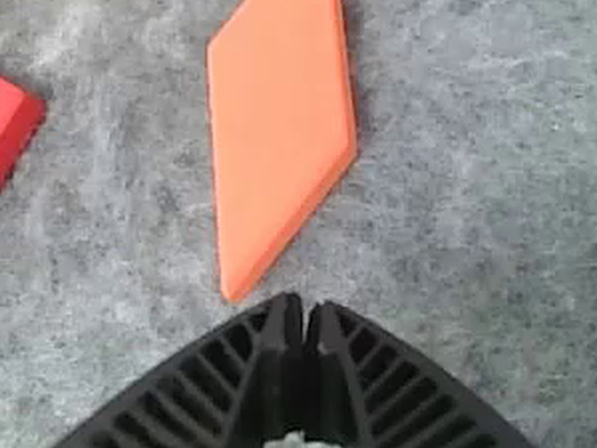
Question: Kindly provide the distance between pixel column 38, row 38 and pixel column 546, row 429. In centimetres, please. Leave out the unit.
Answer: 12.8

Question: Kindly provide the distance between pixel column 363, row 407 and pixel column 414, row 339. In centimetres, please. Leave out the unit.
Answer: 5.1

Question: Kindly provide the distance between pixel column 327, row 64 and pixel column 231, row 162. In centimetres, please. Leave out the unit.
Answer: 2.6

Question: whats closer to the camera pixel column 38, row 38 or pixel column 327, row 64
Answer: pixel column 327, row 64

Question: Let me know the depth of pixel column 414, row 339. In centimetres, please. Leave out the unit.
Answer: 15.6

